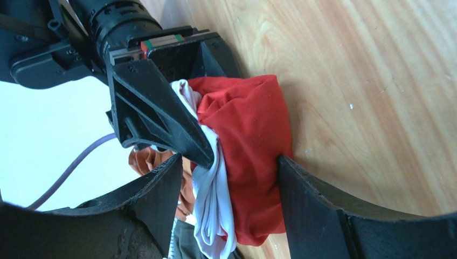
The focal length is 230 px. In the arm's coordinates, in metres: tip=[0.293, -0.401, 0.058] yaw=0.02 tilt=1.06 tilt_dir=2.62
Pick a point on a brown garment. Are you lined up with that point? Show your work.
Brown garment: at (146, 158)
Spot straight below the gripper: (230, 159)
Gap right in the image ≈ -0.207 m
Gap up in the image ≈ -0.102 m
Image right, in the arm's axes = (cos(yaw), sin(yaw)) = (cos(0.02), sin(0.02)) = (1.000, 0.020)
Image up, in the arm's axes = (-sin(yaw), cos(yaw)) = (-0.020, 1.000)
Move = gap right × image right + gap up × image up = -0.207 × (1.000, 0.020) + (-0.102) × (-0.020, 1.000) = (-0.205, -0.106) m
Goal = tip + move = (0.293, -0.401) + (-0.205, -0.106) = (0.088, -0.507) m
Distance to move = √((-0.205)² + (-0.106)²) = 0.231 m
Lined up (within 0.02 m)? 0.231 ≥ 0.02, so no
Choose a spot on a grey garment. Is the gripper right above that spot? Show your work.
Grey garment: at (186, 248)
Spot straight below the gripper: (230, 159)
Gap right in the image ≈ -0.063 m
Gap up in the image ≈ -0.139 m
Image right, in the arm's axes = (cos(yaw), sin(yaw)) = (cos(0.02), sin(0.02)) = (1.000, 0.020)
Image up, in the arm's axes = (-sin(yaw), cos(yaw)) = (-0.020, 1.000)
Move = gap right × image right + gap up × image up = -0.063 × (1.000, 0.020) + (-0.139) × (-0.020, 1.000) = (-0.060, -0.140) m
Goal = tip + move = (0.293, -0.401) + (-0.060, -0.140) = (0.233, -0.541) m
Distance to move = √((-0.060)² + (-0.140)²) = 0.152 m
Lined up (within 0.02 m)? 0.152 ≥ 0.02, so no
